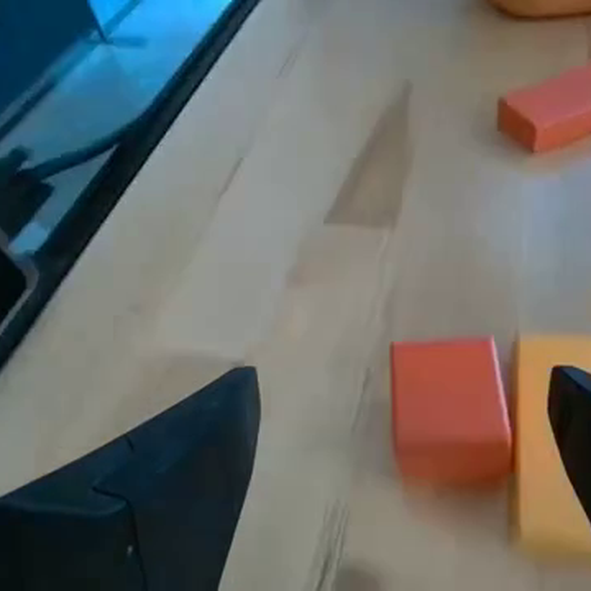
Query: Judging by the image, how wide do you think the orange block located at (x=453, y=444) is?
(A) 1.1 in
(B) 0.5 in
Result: A
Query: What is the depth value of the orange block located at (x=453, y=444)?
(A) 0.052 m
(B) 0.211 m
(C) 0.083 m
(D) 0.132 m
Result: D
